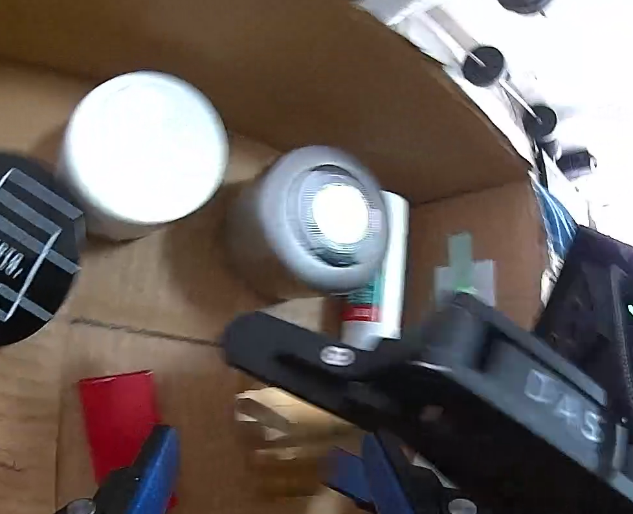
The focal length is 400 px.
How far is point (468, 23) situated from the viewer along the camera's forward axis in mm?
1977

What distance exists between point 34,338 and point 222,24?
0.493 feet

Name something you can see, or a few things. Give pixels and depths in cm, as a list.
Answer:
- white jar (144, 152): 13.9 cm

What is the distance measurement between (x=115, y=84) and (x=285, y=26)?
2.78 inches

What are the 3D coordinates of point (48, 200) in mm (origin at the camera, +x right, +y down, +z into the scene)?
(-95, -25, 119)

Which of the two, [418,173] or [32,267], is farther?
[418,173]

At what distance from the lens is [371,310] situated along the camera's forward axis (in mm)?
214

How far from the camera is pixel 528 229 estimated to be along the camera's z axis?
8.34 inches

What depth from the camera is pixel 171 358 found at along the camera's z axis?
0.17 m

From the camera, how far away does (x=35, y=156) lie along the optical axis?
0.459 ft

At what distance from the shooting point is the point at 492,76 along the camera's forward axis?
1.91 m

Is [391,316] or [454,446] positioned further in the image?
[391,316]

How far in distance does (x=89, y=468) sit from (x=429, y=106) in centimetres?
23.2

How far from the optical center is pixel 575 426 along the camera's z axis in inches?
2.50

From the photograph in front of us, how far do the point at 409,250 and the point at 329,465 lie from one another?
16.3 cm

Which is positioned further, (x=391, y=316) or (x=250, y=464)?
(x=391, y=316)

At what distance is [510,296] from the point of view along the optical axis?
0.21 meters

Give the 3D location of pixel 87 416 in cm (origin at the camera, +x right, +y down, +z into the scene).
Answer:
(-9.6, 6.4, 13.6)
